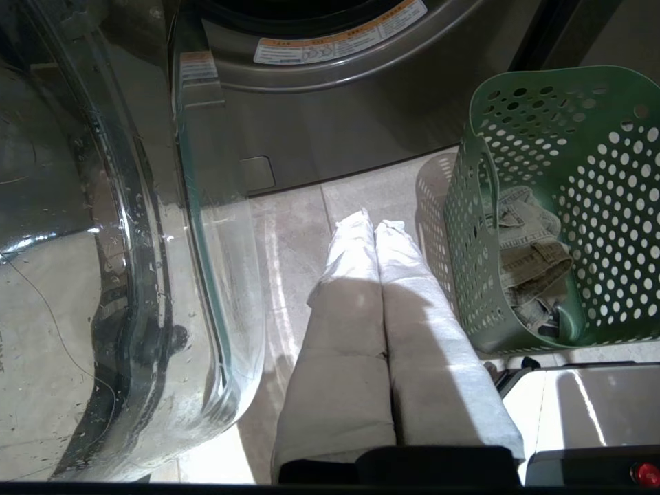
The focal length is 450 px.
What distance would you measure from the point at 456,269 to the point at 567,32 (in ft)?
1.317

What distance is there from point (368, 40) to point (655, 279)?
50.7 centimetres

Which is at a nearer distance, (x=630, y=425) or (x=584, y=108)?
(x=630, y=425)

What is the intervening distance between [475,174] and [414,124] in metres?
0.252

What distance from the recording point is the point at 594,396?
0.510 m

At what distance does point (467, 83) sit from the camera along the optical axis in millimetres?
734

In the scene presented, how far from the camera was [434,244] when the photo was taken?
0.841m

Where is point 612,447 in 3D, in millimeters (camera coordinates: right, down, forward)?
(315, 223, 490)

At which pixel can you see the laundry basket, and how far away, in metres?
(641,227), 0.630 metres

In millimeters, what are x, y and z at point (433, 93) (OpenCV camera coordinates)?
(167, -249, 727)

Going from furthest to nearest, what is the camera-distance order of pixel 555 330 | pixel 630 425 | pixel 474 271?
1. pixel 555 330
2. pixel 474 271
3. pixel 630 425

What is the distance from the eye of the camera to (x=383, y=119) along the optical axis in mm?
748

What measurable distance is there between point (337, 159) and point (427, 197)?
0.197 meters

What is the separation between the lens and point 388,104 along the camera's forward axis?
2.343ft

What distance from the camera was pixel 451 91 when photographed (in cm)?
74.0

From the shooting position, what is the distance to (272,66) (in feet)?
1.939

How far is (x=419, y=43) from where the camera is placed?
2.018ft

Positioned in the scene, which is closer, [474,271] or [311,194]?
[474,271]
